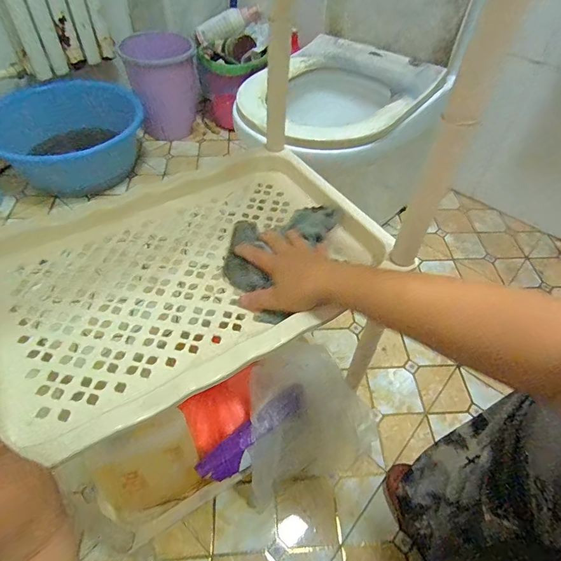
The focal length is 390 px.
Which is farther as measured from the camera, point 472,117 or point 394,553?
point 472,117

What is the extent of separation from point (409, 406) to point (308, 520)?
30.7cm

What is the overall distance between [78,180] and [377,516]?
1.249 metres

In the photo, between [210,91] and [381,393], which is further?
[210,91]

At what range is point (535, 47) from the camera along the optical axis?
939mm

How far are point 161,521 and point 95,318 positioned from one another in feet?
1.226

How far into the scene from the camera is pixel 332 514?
683 millimetres

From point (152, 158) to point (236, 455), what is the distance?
112.2 cm

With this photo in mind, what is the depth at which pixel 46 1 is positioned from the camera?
113.1cm

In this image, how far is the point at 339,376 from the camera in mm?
659

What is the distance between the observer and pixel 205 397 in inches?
23.74

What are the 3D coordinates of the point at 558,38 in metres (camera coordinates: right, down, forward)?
(0.641, -0.559, 0.890)

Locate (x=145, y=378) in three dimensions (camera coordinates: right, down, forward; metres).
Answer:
(-0.128, 0.093, 0.364)

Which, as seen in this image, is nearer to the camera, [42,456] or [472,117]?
[42,456]

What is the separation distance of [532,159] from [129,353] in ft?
4.036

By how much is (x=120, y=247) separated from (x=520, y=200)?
122.9 centimetres

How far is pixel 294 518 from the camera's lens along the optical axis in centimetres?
67.6

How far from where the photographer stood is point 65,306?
414mm

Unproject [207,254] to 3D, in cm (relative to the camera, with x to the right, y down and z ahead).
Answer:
(-9.0, -3.2, 47.4)

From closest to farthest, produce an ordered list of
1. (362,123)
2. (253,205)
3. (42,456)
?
(42,456) < (253,205) < (362,123)

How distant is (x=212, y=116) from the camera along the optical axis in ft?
4.726

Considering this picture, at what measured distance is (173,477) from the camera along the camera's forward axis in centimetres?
60.6

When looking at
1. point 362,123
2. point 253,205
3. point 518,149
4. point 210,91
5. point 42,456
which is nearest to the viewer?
point 42,456
